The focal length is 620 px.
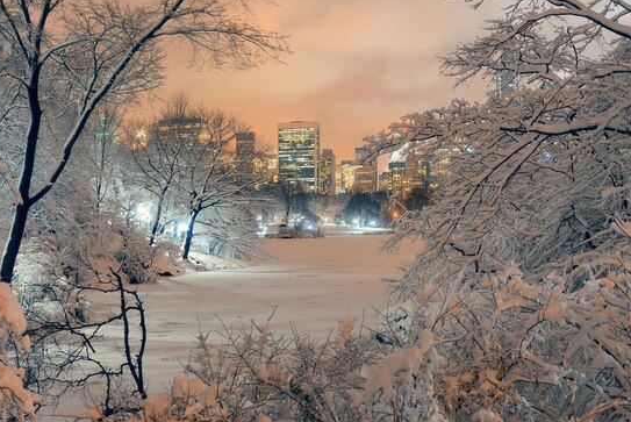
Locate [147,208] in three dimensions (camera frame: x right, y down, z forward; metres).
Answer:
(-10.66, -0.15, 38.84)

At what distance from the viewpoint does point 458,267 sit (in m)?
7.19

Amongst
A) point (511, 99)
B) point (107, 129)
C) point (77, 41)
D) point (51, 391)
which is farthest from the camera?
point (107, 129)

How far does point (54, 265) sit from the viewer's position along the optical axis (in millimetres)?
14930

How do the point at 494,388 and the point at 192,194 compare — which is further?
the point at 192,194

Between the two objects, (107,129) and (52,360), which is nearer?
(52,360)

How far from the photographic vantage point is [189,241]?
3595cm

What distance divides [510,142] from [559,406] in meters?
4.02

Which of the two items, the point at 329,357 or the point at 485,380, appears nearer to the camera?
the point at 485,380

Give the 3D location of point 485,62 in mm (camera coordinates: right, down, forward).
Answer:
(2070, -1815, 7514)

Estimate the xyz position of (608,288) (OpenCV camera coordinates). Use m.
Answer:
(2.32, 0.62, 4.92)

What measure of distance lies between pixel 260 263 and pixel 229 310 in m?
22.0

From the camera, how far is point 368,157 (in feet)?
24.2

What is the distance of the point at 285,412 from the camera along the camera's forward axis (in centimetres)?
492

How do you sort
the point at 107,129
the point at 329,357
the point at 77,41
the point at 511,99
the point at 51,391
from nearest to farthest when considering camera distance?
1. the point at 329,357
2. the point at 511,99
3. the point at 51,391
4. the point at 77,41
5. the point at 107,129

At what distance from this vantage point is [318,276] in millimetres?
27539

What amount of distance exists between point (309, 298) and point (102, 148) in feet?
54.1

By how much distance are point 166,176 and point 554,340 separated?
32761 millimetres

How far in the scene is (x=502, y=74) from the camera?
842cm

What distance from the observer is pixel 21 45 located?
10.7 meters

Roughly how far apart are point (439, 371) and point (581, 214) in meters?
4.29

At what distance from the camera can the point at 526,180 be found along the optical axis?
27.5 feet

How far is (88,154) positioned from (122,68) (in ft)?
49.0
